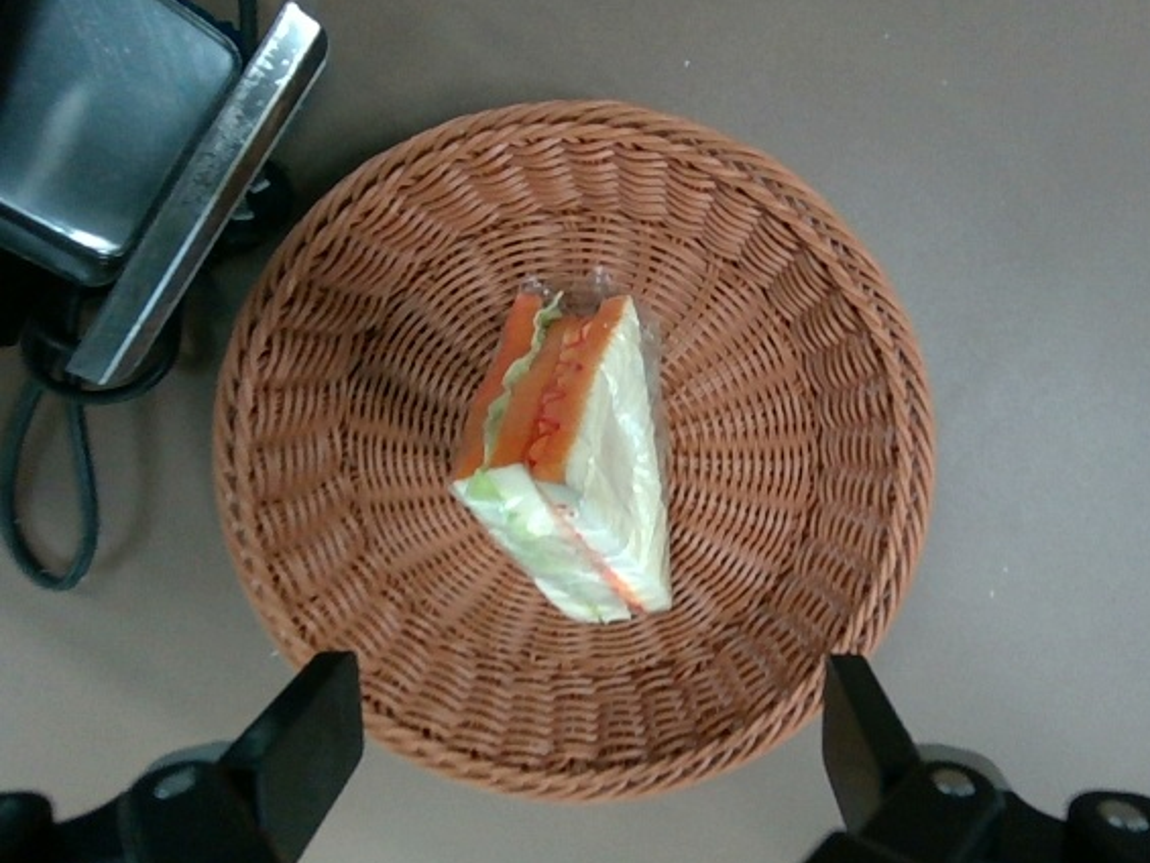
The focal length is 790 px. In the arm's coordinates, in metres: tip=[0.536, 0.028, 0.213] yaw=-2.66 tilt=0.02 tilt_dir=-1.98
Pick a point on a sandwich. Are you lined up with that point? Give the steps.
Sandwich: at (572, 463)
Going straight down, the gripper lands at: (613, 522)
Offset right in the image ≈ -0.010 m
Offset up in the image ≈ 0.026 m
Image right, in the arm's axes = (cos(yaw), sin(yaw)) = (cos(-2.66), sin(-2.66)) = (-0.886, -0.463)
Image up, in the arm's axes = (-sin(yaw), cos(yaw)) = (0.463, -0.886)
Move = offset right · image right + offset up · image up = -0.010 · (-0.886, -0.463) + 0.026 · (0.463, -0.886) = (0.021, -0.018) m
Goal = tip + move = (0.536, 0.028) + (0.021, -0.018) = (0.557, 0.010) m
Distance to move = √(0.021² + (-0.018)²) = 0.028 m
Lined up (within 0.02 m)? 0.028 ≥ 0.02, so no
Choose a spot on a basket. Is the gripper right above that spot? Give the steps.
Basket: at (772, 322)
Going straight down, the gripper lands at: (613, 522)
Offset right in the image ≈ 0.069 m
Offset up in the image ≈ 0.063 m
Image right, in the arm's axes = (cos(yaw), sin(yaw)) = (cos(-2.66), sin(-2.66)) = (-0.886, -0.463)
Image up, in the arm's axes = (-sin(yaw), cos(yaw)) = (0.463, -0.886)
Move = offset right · image right + offset up · image up = 0.069 · (-0.886, -0.463) + 0.063 · (0.463, -0.886) = (-0.032, -0.088) m
Goal = tip + move = (0.536, 0.028) + (-0.032, -0.088) = (0.504, -0.060) m
Distance to move = √((-0.032)² + (-0.088)²) = 0.094 m
Lined up (within 0.02 m)? 0.094 ≥ 0.02, so no
